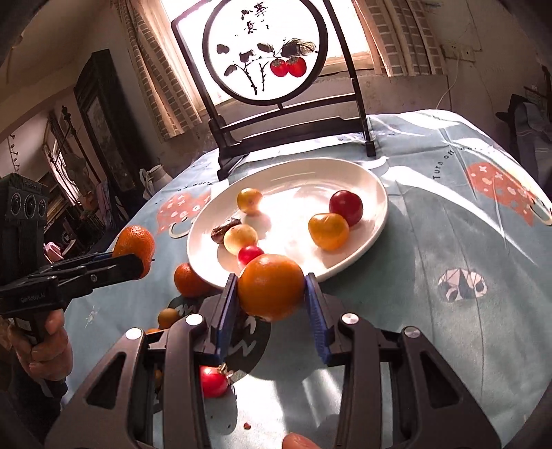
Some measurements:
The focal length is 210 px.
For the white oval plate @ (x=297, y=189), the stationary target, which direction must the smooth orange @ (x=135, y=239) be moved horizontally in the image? right
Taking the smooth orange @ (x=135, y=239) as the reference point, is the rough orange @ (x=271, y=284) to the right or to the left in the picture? right
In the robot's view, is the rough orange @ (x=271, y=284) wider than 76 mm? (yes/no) No
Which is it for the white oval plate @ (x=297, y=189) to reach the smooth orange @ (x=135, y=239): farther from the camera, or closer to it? closer
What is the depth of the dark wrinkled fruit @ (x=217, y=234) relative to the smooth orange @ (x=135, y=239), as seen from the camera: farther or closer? farther
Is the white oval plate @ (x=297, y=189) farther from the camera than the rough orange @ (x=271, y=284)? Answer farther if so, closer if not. farther
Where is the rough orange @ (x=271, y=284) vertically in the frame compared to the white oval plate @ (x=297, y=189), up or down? down
